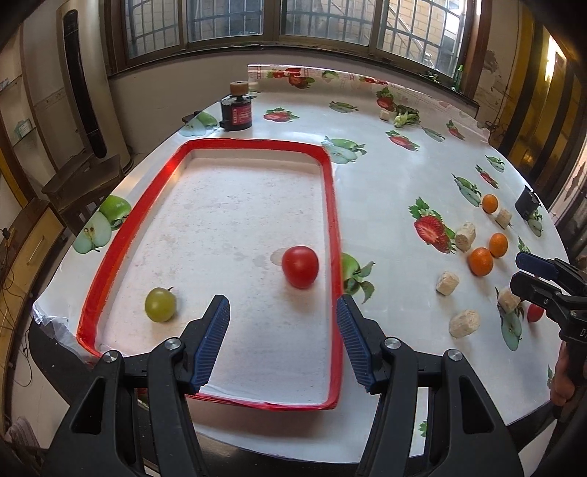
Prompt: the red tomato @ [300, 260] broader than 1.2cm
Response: Yes.

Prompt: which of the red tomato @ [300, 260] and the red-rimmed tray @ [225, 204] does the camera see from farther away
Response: The red-rimmed tray.

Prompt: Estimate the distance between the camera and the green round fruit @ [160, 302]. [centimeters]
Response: 15.1cm.

